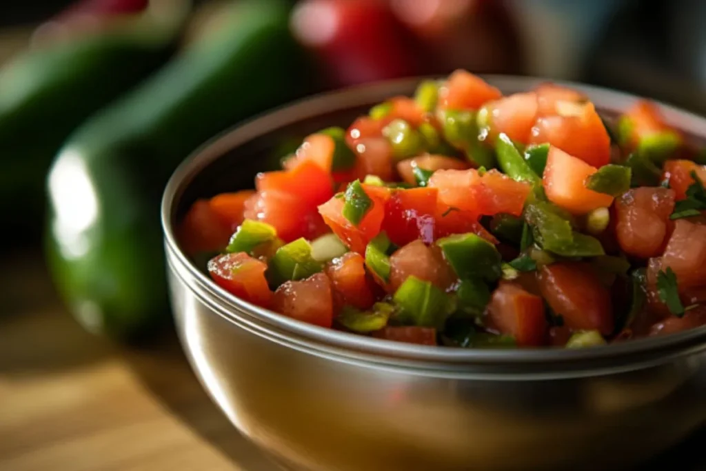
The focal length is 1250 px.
The z-distance from the camera to the diced tomato @ 576,134 is 277 millimeters.
In this image, the depth of the spot at pixel 533,338 is roughly 251 millimeters.
The green herb flake @ 669,292 lies at roughly 254 millimeters from the camera.
The camera is separated from the diced green pepper @ 471,256 by 257 millimeters.
